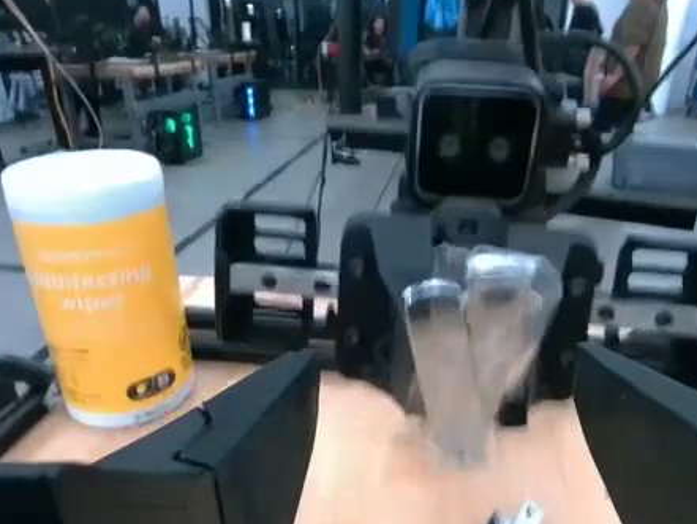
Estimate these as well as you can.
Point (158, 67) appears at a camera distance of 4532mm.
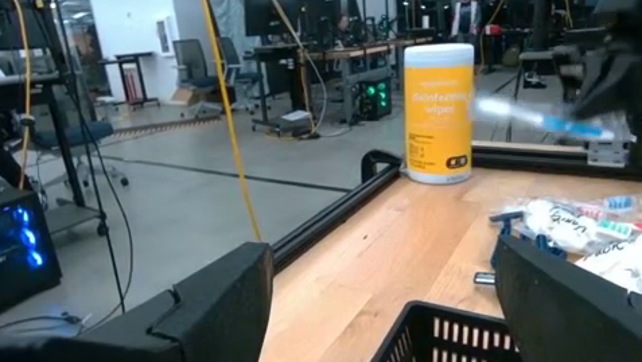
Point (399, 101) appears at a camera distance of 5659mm.
